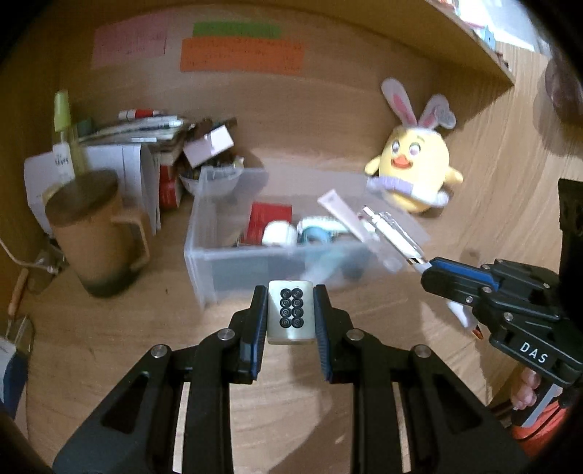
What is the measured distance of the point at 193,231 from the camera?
0.571 feet

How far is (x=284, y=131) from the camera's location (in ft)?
1.256

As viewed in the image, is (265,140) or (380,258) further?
(265,140)

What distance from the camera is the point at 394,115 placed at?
405mm

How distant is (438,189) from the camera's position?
1.156 ft

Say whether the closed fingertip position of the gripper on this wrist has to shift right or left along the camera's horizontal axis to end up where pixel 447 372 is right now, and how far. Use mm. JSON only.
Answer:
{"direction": "right", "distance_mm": 53}

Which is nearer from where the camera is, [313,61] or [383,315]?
[383,315]

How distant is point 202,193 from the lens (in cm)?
22.5

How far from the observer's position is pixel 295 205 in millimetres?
341

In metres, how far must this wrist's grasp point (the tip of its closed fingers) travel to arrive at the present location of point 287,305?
0.019

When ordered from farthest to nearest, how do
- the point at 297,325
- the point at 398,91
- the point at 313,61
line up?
the point at 398,91 > the point at 313,61 > the point at 297,325

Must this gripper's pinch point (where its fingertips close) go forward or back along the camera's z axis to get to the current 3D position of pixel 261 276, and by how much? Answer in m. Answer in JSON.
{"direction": "forward", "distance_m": 0.066}

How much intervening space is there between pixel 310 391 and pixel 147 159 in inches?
11.57

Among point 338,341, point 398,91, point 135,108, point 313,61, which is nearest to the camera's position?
point 338,341

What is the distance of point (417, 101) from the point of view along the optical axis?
0.386m

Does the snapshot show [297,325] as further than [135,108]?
No

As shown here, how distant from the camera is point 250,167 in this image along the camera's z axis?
1.342 ft

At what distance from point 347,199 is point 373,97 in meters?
0.235

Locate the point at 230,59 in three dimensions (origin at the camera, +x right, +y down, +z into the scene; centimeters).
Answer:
(-9.9, -28.7, 27.1)

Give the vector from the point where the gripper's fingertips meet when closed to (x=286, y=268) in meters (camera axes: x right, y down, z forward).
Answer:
(-0.004, -0.006, 0.066)

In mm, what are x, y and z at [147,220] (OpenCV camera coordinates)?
(-130, -13, 172)

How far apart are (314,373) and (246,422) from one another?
0.074m

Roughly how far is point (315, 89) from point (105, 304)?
17.82 inches

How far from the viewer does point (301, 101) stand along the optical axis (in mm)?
352

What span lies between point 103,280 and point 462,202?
23.21 inches

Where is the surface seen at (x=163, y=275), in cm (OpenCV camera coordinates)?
(-14.6, 4.6, 22.5)

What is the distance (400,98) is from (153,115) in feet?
1.495
